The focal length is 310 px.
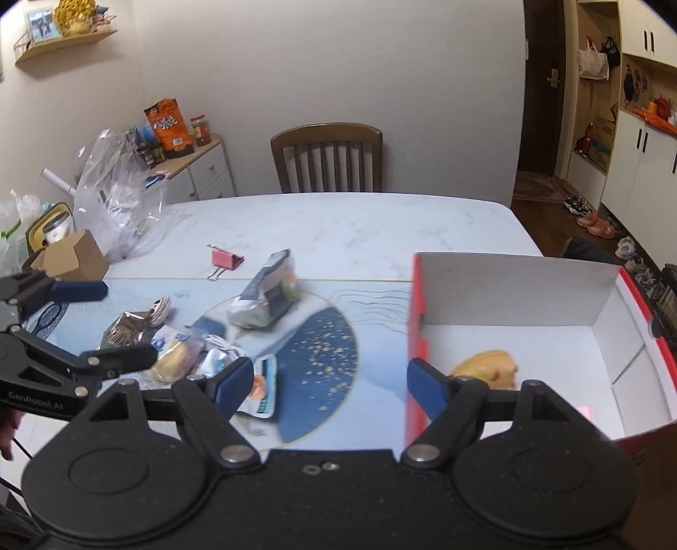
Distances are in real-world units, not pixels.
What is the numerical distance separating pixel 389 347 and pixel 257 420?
169mm

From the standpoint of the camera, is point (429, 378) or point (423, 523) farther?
point (429, 378)

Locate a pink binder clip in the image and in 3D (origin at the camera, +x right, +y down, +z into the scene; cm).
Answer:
[226,259], at (-17.6, -5.0, 50.0)

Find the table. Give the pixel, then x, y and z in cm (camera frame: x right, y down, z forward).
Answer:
(360, 220), at (5.2, -13.0, 57.9)

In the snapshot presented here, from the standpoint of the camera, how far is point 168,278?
51.0cm

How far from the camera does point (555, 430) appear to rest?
55mm

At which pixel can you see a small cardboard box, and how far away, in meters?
(76, 253), 0.452 meters

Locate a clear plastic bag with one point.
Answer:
(118, 203)

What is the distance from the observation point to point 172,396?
80 mm

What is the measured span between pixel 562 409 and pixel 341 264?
0.431 meters

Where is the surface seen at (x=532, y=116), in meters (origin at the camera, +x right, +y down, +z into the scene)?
(1.771, -1.534, 2.056)

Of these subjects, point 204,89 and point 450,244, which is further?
point 204,89

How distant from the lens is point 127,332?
0.366m

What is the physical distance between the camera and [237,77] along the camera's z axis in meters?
1.015

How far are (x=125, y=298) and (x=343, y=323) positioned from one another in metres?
0.400

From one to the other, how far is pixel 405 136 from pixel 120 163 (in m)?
1.000

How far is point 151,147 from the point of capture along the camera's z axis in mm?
1031

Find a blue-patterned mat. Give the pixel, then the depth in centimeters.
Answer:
(321, 351), 36.6 centimeters

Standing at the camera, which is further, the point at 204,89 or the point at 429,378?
the point at 204,89

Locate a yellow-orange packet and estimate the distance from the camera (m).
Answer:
(491, 366), 0.265 m

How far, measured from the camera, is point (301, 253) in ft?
1.702

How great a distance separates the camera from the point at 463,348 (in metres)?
0.338

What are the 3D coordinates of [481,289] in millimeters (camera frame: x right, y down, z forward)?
(167, -1, 326)
